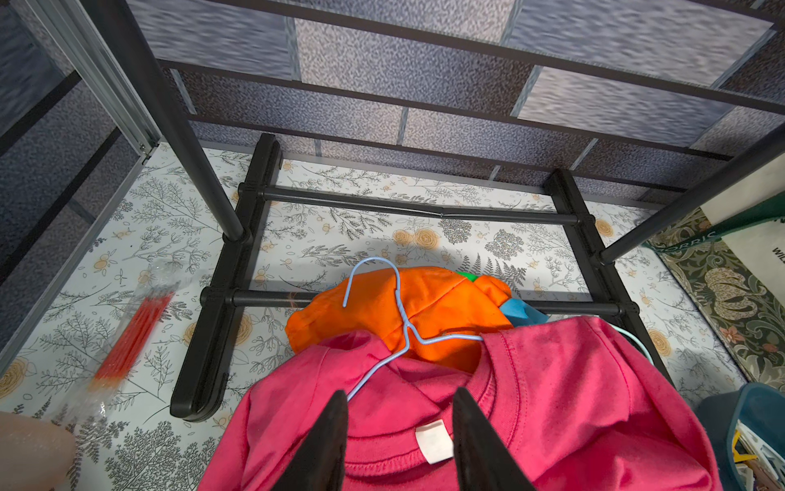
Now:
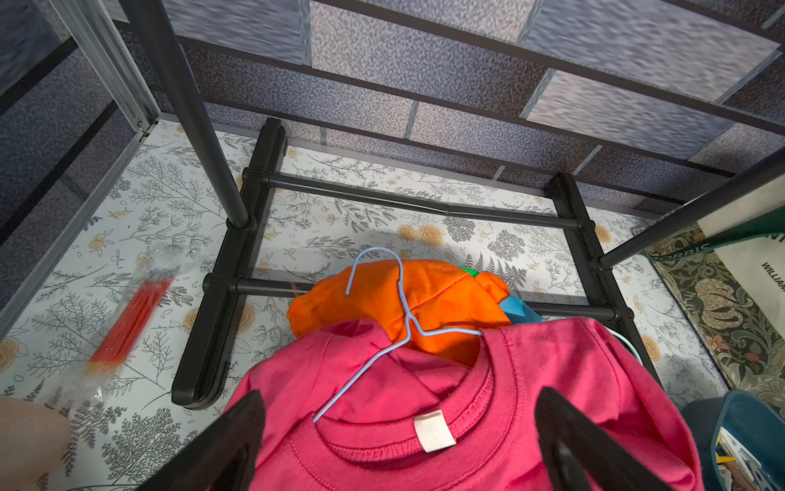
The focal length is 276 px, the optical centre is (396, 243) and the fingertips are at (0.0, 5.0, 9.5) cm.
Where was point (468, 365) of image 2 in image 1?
[469, 372]
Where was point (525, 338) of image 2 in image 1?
[527, 340]
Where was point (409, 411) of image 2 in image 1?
[410, 422]
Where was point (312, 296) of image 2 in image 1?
[309, 311]
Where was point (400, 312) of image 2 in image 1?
[399, 322]
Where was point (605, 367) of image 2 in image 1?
[611, 367]
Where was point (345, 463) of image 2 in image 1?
[348, 478]
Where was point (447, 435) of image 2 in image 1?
[449, 446]
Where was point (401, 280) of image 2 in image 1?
[399, 289]
